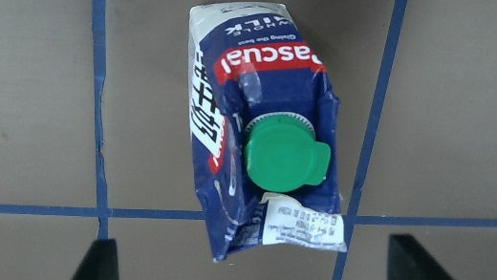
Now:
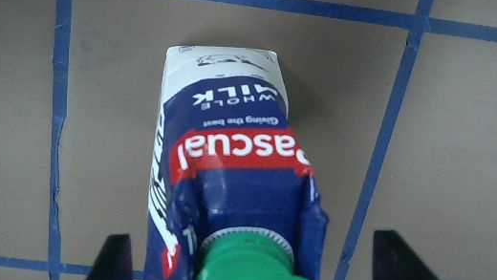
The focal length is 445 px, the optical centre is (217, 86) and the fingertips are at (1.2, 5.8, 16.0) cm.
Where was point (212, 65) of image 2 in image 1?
[235, 10]
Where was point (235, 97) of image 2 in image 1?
[260, 25]
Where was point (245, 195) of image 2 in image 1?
[275, 88]
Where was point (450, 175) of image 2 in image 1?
[446, 105]
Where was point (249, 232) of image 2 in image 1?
[280, 115]
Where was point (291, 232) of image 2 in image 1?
[312, 114]
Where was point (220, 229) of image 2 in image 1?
[258, 115]
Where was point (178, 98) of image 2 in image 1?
[212, 34]
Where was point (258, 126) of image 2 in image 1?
[281, 41]
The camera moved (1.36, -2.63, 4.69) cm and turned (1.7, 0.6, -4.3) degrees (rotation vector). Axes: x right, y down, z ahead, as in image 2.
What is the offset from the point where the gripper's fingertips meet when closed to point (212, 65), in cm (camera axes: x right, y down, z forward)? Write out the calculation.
Same point in image 1: (235, 10)
Lens distortion: small
Without the rotation = (235, 10) rotated by (-1.7, -0.6, 4.3) degrees = (235, 25)
Shift in y = 25 − 65 = -40 px
Pixels from centre = 25 − 86 = -61 px
Depth = (focal length × move down − pixels from centre × move ahead) / shift = (445 × (-2.63) − (-61) × 4.69) / (-40) = (-1170.35 − (-286.09)) / (-40) = -884.26 / (-40) = 22.1 cm
Right of the camera = (x − centre x) × depth / focal length = (212 − 217) × 22.1 / 445 = -0.2 cm
Down from the camera = (y − centre y) × depth / focal length = (65 − 86) × 22.1 / 445 = -1.0 cm
From the fingertips = (right, down, depth) − fingertips = (-0.2, -1.0, 22.1) − (1.2, 5.8, 16.0) = (-1.4, -6.8, 6.1) cm
If I closed now, would that point be between the fingertips? no
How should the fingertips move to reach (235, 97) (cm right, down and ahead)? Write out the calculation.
Same point in image 1: (260, 25)
Lens distortion: small
Without the rotation = (260, 25) rotated by (-1.7, -0.6, 4.3) degrees = (259, 42)
Shift in y = 42 − 97 = -55 px
Pixels from centre = 42 − 86 = -44 px
Depth = (focal length × move down − pixels from centre × move ahead) / shift = (445 × (-2.63) − (-44) × 4.69) / (-55) = (-1170.35 − (-206.36)) / (-55) = -963.99 / (-55) = 17.5 cm
Right of the camera = (x − centre x) × depth / focal length = (235 − 217) × 17.5 / 445 = 0.7 cm
Down from the camera = (y − centre y) × depth / focal length = (97 − 86) × 17.5 / 445 = 0.4 cm
From the fingertips = (right, down, depth) − fingertips = (0.7, 0.4, 17.5) − (1.2, 5.8, 16.0) = (-0.5, -5.4, 1.5) cm
If I closed now, would that point be between the fingertips? no
